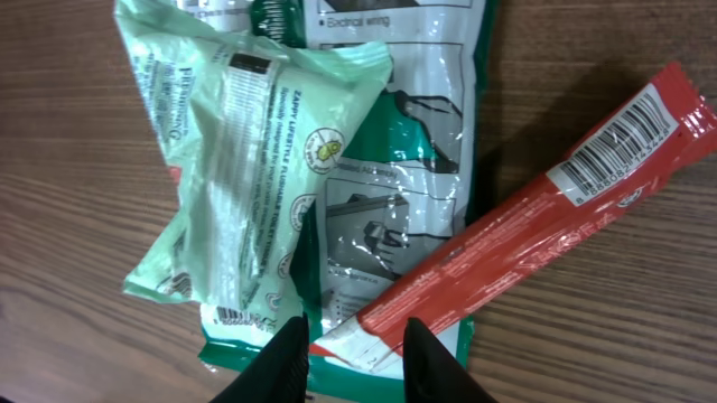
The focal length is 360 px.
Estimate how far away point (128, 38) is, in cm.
10.1
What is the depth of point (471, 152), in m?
0.113
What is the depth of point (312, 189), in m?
0.103
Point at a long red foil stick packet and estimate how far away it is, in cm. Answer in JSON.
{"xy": [655, 134], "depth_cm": 9.4}
